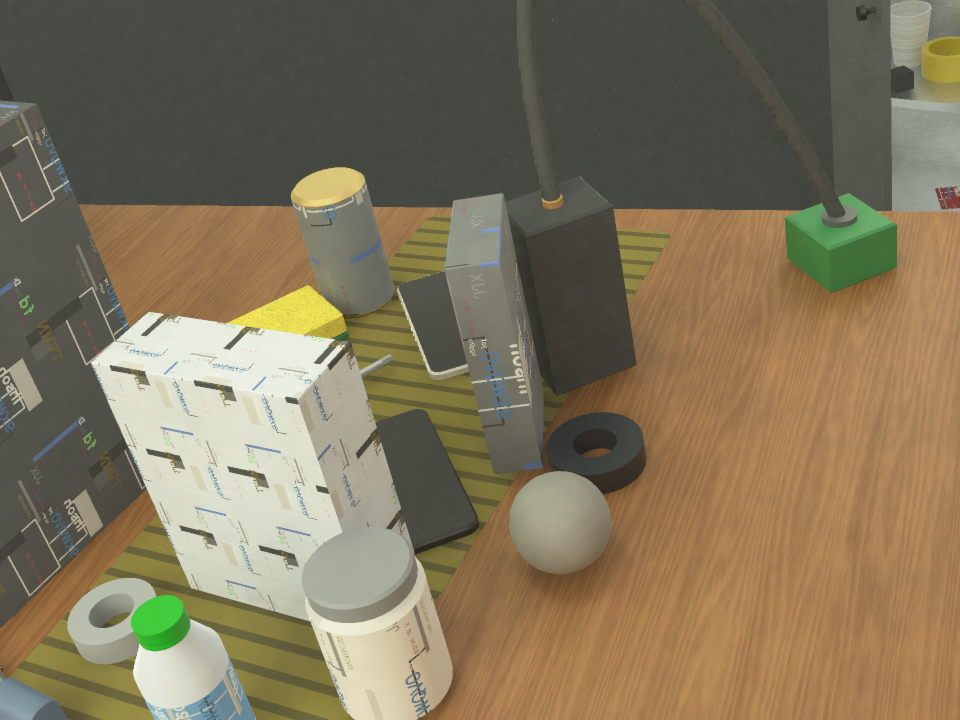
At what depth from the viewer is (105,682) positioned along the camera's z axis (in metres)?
0.847

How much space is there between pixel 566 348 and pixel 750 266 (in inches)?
8.57

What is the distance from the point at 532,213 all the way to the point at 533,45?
0.121 metres

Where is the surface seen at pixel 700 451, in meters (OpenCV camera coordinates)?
(0.158, 0.066, 0.922)

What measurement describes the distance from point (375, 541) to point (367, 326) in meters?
0.419

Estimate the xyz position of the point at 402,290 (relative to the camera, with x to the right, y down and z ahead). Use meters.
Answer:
(-0.070, -0.063, 1.167)

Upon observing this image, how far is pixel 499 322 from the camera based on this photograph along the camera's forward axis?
34.08 inches

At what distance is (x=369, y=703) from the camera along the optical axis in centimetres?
75.3

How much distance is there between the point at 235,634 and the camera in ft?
2.823

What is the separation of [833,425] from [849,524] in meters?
0.102

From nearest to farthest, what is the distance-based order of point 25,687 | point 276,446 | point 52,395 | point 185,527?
point 276,446, point 25,687, point 185,527, point 52,395

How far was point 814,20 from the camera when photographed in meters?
3.404

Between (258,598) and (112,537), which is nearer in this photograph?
(258,598)

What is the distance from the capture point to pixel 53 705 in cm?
79.6

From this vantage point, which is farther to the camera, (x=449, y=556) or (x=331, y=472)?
(x=449, y=556)

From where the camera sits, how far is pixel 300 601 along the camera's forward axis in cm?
84.6

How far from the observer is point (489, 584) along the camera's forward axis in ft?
2.800
